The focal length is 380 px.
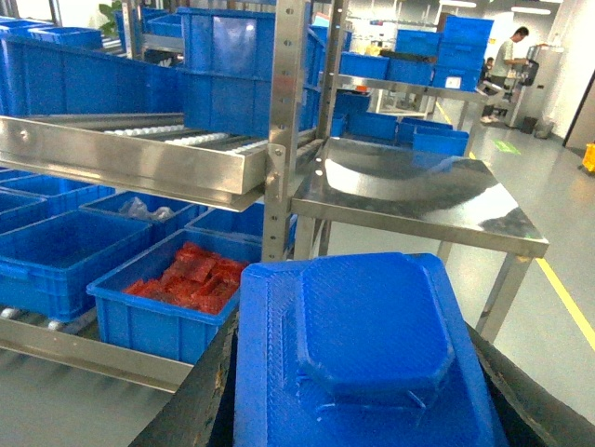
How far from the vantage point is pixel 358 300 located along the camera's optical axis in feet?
0.229

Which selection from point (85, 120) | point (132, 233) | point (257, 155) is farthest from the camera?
point (132, 233)

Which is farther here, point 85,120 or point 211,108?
point 211,108

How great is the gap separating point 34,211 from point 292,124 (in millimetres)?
1202

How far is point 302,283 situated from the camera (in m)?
0.071

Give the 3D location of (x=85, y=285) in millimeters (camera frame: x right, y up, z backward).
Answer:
(-614, -148, -1047)

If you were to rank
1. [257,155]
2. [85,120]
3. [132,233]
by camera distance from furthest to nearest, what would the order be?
[132,233], [85,120], [257,155]

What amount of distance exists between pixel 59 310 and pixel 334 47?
3.733 ft

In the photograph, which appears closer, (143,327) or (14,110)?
(14,110)

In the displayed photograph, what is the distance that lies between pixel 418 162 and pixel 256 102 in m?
0.546

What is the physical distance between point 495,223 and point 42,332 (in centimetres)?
115.0

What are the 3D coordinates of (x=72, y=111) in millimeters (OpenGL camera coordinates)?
(-561, 293, -902)

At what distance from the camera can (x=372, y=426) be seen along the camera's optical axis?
6.3 centimetres

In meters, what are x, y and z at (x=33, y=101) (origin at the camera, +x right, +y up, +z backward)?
(-0.579, 0.279, -0.797)

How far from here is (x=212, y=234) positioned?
1337 mm

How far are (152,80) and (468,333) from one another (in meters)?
1.331

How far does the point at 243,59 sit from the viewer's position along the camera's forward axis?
1.054 meters

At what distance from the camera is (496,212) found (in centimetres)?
89.7

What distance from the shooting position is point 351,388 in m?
0.061

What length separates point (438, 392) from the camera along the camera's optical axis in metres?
0.064

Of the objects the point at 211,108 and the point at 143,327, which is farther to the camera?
the point at 211,108

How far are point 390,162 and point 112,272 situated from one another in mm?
865

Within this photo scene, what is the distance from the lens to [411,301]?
71mm
